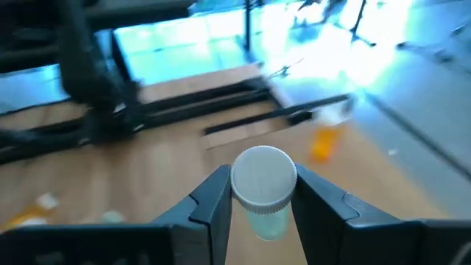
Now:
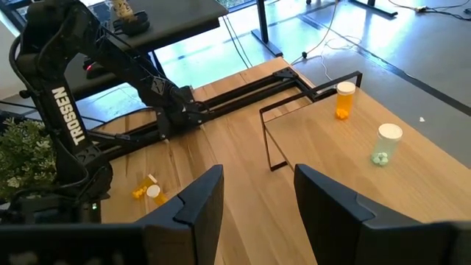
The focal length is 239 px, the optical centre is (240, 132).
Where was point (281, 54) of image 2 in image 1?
[261, 64]
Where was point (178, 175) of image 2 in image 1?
[90, 200]
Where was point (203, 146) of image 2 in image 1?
[135, 161]
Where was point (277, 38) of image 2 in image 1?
[261, 47]
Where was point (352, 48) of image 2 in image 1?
[334, 69]
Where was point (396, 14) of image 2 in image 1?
[374, 45]
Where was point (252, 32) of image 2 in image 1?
[236, 36]
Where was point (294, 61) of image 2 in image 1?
[273, 73]
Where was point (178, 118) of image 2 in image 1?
[109, 120]
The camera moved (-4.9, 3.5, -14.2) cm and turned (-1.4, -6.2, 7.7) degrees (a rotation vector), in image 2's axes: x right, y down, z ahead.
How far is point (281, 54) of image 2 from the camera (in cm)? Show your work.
Same point in image 1: (261, 64)
Lens distortion: small
Corrected for the turn = (261, 64) rotated by (1.4, 6.2, -7.7) degrees = (278, 53)
Disparity in x = 278 - 281 = -3 px, too small to triangulate
Estimated depth ≈ 247.4 cm
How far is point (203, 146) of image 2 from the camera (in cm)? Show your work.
Same point in image 1: (135, 161)
Lens distortion: small
Corrected for the turn = (135, 161) rotated by (1.4, 6.2, -7.7) degrees = (169, 166)
Disparity in x = 169 - 203 = -34 px
Pixels from centre = 169 - 240 = -71 px
Depth = (focal length × move right - pixels from centre × move ahead) / disparity = (239 × (-4.9) - (-71) × (-14.2)) / (-34) = (-1171.1 - 1008.2) / (-34) = -2179.3 / (-34) = 64.1 cm
